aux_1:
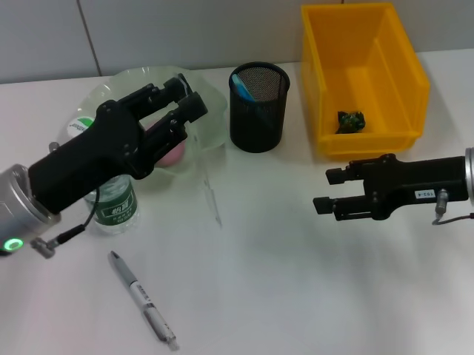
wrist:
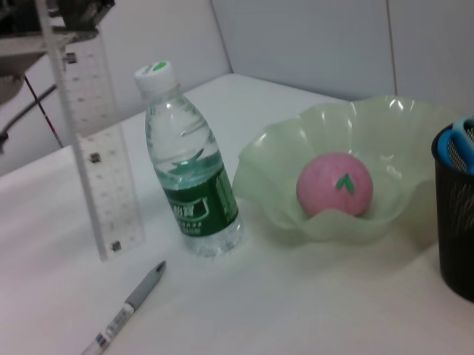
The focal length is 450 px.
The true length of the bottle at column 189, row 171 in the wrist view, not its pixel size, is 18.2 centimeters.
